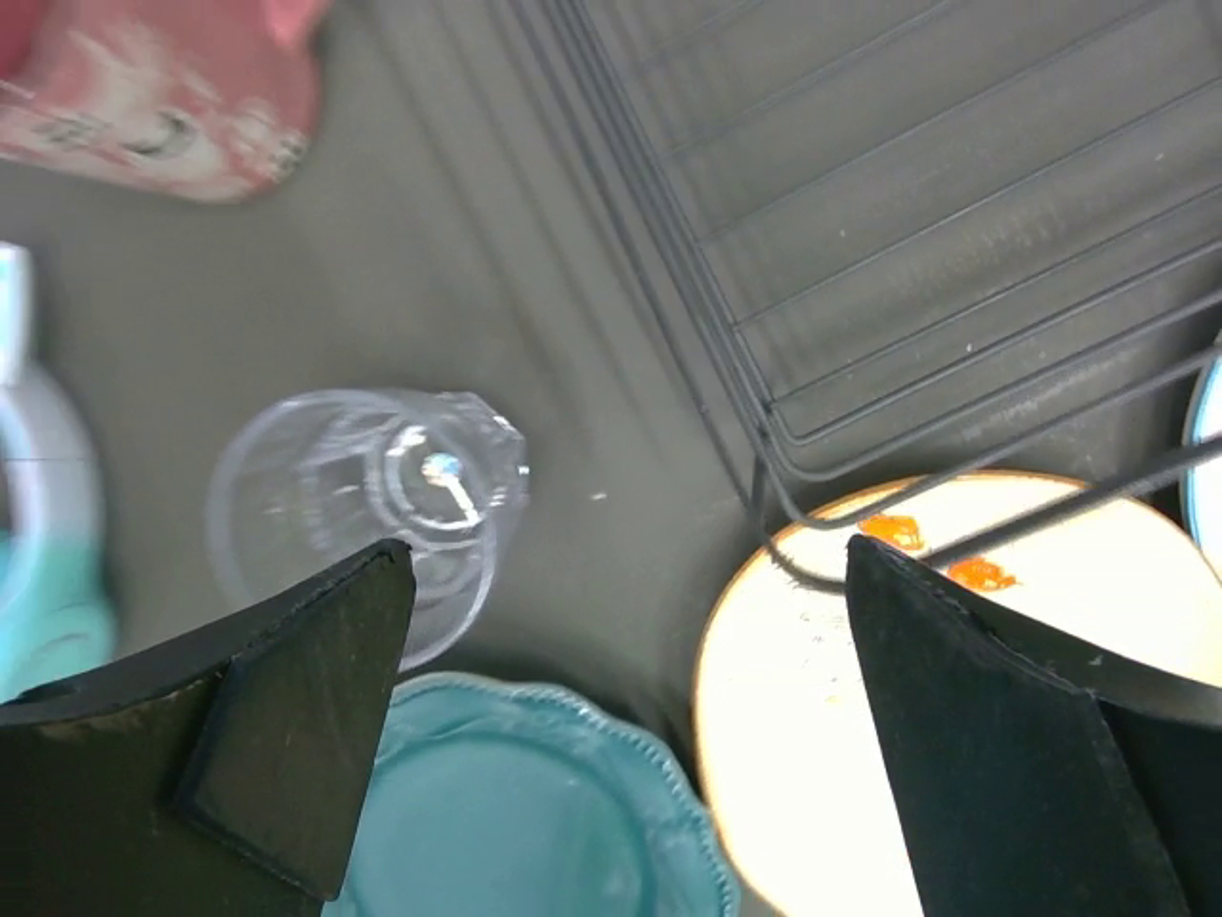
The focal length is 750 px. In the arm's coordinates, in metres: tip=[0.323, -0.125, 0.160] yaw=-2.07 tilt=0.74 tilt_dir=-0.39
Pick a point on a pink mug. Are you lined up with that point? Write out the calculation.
Pink mug: at (172, 96)
Where the gripper would land, going straight down: (663, 460)
Gap right in the picture ≈ -0.130 m
Gap up in the picture ≈ 0.111 m
Picture right, in the arm's axes = (cos(yaw), sin(yaw)) = (cos(-2.07), sin(-2.07)) = (-0.479, -0.878)
Picture up, in the arm's axes = (-sin(yaw), cos(yaw)) = (0.878, -0.479)
Move = gap right · picture right + gap up · picture up = -0.130 · (-0.479, -0.878) + 0.111 · (0.878, -0.479) = (0.160, 0.061) m
Goal = tip + move = (0.323, -0.125) + (0.160, 0.061) = (0.483, -0.064) m
Length of the move = √(0.160² + 0.061²) = 0.171 m
Lined up (within 0.02 m)? 0.171 ≥ 0.02, so no
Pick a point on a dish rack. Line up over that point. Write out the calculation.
Dish rack: at (919, 234)
Where the gripper would land, going straight down: (663, 460)
Gap right in the picture ≈ 0.091 m
Gap up in the picture ≈ 0.082 m
Picture right, in the arm's axes = (cos(yaw), sin(yaw)) = (cos(-2.07), sin(-2.07)) = (-0.479, -0.878)
Picture up, in the arm's axes = (-sin(yaw), cos(yaw)) = (0.878, -0.479)
Move = gap right · picture right + gap up · picture up = 0.091 · (-0.479, -0.878) + 0.082 · (0.878, -0.479) = (0.028, -0.119) m
Goal = tip + move = (0.323, -0.125) + (0.028, -0.119) = (0.351, -0.244) m
Length of the move = √(0.028² + (-0.119)²) = 0.122 m
Lined up to begin with (within 0.02 m)? 0.122 ≥ 0.02, so no
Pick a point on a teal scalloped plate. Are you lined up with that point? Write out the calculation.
Teal scalloped plate: at (516, 801)
Where the gripper would land, going straight down: (663, 460)
Gap right in the picture ≈ -0.061 m
Gap up in the picture ≈ -0.145 m
Picture right, in the arm's axes = (cos(yaw), sin(yaw)) = (cos(-2.07), sin(-2.07)) = (-0.479, -0.878)
Picture up, in the arm's axes = (-sin(yaw), cos(yaw)) = (0.878, -0.479)
Move = gap right · picture right + gap up · picture up = -0.061 · (-0.479, -0.878) + (-0.145) · (0.878, -0.479) = (-0.098, 0.123) m
Goal = tip + move = (0.323, -0.125) + (-0.098, 0.123) = (0.225, -0.002) m
Length of the move = √((-0.098)² + 0.123²) = 0.157 m
Lined up (within 0.02 m)? 0.157 ≥ 0.02, so no
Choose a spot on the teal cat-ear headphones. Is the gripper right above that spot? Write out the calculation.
Teal cat-ear headphones: at (58, 619)
Where the gripper would land, going straight down: (663, 460)
Gap right in the picture ≈ -0.228 m
Gap up in the picture ≈ -0.058 m
Picture right, in the arm's axes = (cos(yaw), sin(yaw)) = (cos(-2.07), sin(-2.07)) = (-0.479, -0.878)
Picture up, in the arm's axes = (-sin(yaw), cos(yaw)) = (0.878, -0.479)
Move = gap right · picture right + gap up · picture up = -0.228 · (-0.479, -0.878) + (-0.058) · (0.878, -0.479) = (0.058, 0.228) m
Goal = tip + move = (0.323, -0.125) + (0.058, 0.228) = (0.381, 0.103) m
Length of the move = √(0.058² + 0.228²) = 0.235 m
Lined up (within 0.02 m)? 0.235 ≥ 0.02, so no
